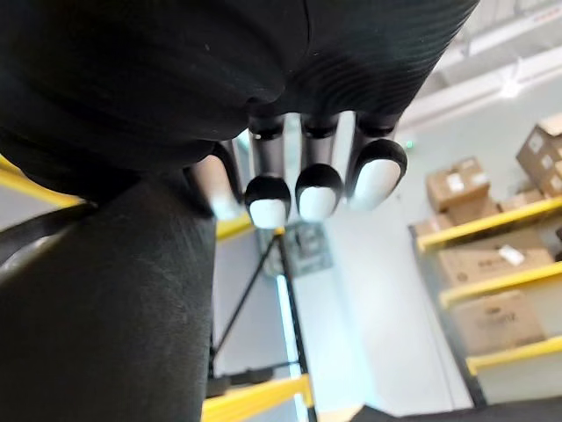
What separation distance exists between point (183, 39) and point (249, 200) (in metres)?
0.068

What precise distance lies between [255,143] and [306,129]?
0.068 feet

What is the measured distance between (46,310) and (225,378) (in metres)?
0.755

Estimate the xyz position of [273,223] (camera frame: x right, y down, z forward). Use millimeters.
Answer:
(0, 1, 117)

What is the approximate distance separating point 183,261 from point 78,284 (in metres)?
0.027

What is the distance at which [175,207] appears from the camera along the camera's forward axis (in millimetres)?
78

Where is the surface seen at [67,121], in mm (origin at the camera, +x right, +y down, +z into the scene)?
(-39, -19, 50)

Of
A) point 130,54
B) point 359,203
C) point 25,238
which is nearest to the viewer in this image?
point 130,54

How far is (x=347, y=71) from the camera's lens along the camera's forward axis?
68mm

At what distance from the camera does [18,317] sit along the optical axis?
39 millimetres

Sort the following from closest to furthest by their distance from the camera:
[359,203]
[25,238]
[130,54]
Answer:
[130,54]
[25,238]
[359,203]

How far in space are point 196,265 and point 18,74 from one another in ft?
0.180

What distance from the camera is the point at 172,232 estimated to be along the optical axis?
7.2cm

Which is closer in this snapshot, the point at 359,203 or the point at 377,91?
the point at 377,91

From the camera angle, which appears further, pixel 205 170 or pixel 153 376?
pixel 205 170

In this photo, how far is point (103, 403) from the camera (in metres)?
0.044

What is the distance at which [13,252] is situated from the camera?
6.8cm

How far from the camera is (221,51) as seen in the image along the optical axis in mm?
47

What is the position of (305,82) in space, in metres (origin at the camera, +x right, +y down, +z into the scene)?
(0.008, -0.038, 0.072)

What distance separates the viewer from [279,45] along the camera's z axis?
1.99 inches

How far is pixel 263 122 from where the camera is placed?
0.325 feet

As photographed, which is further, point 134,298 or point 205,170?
point 205,170

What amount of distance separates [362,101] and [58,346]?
89 mm
